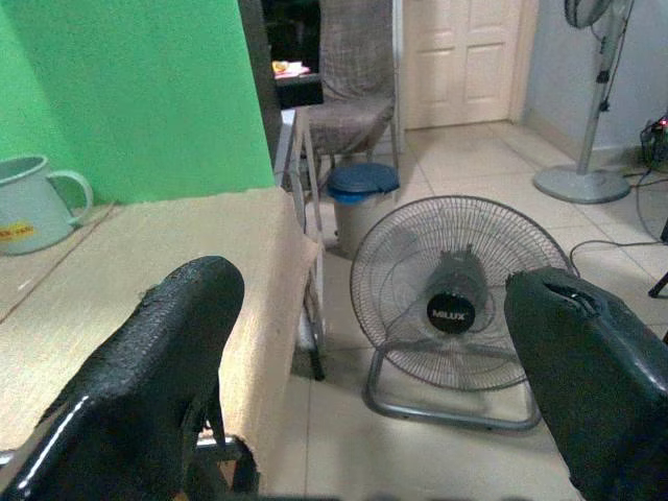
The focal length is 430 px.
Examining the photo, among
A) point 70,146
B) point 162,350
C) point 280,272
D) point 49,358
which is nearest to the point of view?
point 162,350

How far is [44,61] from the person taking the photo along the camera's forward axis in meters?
0.402

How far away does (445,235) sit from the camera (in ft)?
2.706

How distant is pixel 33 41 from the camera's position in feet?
1.290

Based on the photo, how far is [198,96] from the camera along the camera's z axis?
1.363 ft

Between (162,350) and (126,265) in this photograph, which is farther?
(126,265)

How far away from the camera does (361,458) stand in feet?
2.900

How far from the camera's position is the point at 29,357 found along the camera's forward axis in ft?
0.950

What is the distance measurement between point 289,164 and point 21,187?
296mm

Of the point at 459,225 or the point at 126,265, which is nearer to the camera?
the point at 126,265

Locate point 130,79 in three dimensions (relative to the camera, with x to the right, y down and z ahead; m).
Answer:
(-0.199, -0.168, 0.408)

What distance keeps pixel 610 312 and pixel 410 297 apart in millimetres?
804

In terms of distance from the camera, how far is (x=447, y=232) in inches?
32.29

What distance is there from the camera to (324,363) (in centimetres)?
110.3

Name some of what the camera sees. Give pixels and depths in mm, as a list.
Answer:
- floor fan (456, 306): 785 mm

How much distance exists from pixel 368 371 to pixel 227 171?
0.738 m

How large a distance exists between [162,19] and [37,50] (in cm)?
12.9

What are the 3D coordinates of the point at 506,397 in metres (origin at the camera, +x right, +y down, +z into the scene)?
(0.381, 0.324, 0.948)
